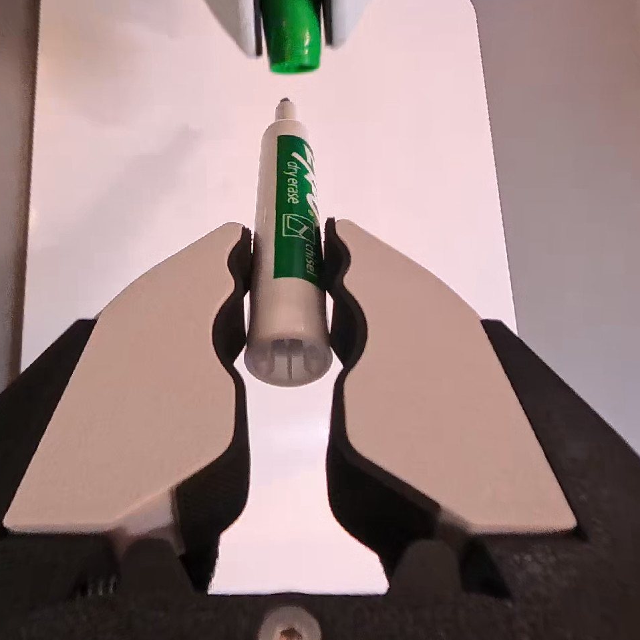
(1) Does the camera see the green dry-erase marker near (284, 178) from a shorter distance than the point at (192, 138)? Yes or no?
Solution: yes
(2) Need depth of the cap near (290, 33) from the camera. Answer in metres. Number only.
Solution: 0.143
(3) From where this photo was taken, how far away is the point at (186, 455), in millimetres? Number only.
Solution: 72
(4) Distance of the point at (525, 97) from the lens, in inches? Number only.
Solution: 12.4
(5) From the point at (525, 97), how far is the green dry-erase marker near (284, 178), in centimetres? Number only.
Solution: 23.7
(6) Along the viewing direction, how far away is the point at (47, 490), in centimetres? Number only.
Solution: 6.8
